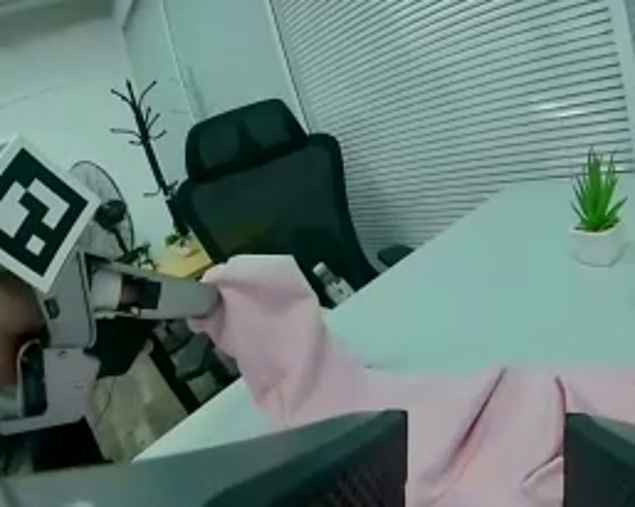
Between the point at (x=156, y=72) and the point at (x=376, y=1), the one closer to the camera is the point at (x=376, y=1).
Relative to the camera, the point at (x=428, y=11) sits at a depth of 2.6ft.
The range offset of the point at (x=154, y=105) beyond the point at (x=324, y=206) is 4.4ft.
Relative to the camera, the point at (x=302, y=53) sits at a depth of 4.1ft.
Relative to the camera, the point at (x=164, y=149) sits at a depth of 8.6ft.
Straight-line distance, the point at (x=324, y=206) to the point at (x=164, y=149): 6.0ft.
